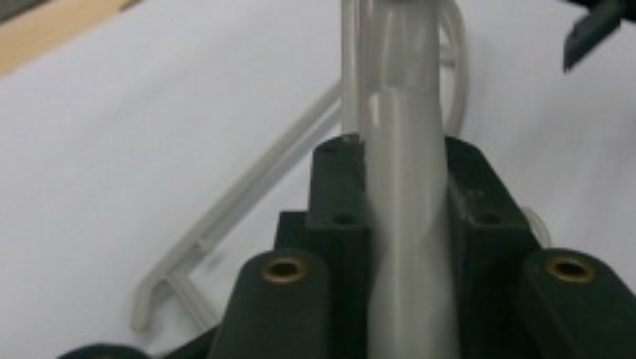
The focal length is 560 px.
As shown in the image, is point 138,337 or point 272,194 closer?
point 138,337

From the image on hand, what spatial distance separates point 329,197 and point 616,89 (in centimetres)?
46.0

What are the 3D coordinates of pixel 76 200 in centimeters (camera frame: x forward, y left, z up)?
(36.8, 15.5, -1.3)

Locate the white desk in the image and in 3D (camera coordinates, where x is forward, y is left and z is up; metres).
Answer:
[58, 182], at (0.378, 0.171, -0.001)

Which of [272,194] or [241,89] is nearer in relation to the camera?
[272,194]

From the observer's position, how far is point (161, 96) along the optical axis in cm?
43.7

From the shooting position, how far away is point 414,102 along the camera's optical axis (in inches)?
3.73

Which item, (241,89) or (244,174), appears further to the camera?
(241,89)

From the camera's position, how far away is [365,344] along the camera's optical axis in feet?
0.27

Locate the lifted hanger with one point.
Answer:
(402, 153)

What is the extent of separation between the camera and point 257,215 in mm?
365

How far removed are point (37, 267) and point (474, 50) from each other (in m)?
0.38

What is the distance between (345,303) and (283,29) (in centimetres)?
45.0

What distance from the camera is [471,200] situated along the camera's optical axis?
83mm

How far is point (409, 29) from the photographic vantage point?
10.1cm

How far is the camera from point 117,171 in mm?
385

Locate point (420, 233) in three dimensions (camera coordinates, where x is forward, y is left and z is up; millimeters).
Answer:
(85, -15, -8)

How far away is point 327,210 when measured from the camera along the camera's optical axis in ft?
0.27

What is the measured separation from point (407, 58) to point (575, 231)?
31.3 centimetres
